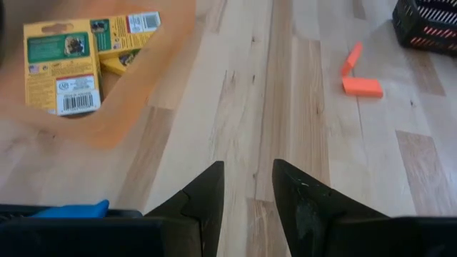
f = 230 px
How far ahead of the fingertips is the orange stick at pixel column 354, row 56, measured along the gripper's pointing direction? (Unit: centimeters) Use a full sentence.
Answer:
In the pointing direction, the distance still to close between the jaws and the orange stick at pixel column 354, row 56 is 25.7 cm.
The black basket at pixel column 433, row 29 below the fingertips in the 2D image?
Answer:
No.
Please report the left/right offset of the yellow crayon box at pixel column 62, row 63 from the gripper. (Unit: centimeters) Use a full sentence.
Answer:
The side-to-side move that centers the gripper on the yellow crayon box at pixel column 62, row 63 is 19.6 cm left.
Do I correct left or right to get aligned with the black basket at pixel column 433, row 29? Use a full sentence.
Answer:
In the photo, the black basket at pixel column 433, row 29 is found to the right of the gripper.
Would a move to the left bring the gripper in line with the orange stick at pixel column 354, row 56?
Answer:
No
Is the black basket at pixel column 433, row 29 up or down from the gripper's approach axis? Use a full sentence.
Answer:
In the end effector's frame, pointing straight at the black basket at pixel column 433, row 29 requires the gripper to move up.
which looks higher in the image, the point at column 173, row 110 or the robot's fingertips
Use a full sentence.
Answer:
In the image, the point at column 173, row 110 appears higher than the robot's fingertips.
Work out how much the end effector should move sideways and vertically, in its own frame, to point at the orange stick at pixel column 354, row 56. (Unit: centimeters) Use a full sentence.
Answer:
The sideways and vertical offset from the gripper's axis to the orange stick at pixel column 354, row 56 is 17.1 cm right and 4.4 cm up.
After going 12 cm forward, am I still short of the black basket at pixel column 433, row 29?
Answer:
Yes
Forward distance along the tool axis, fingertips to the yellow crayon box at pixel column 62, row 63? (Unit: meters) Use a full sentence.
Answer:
Looking down the gripper's axis, the fingertips are behind the yellow crayon box at pixel column 62, row 63 by 0.166 m.
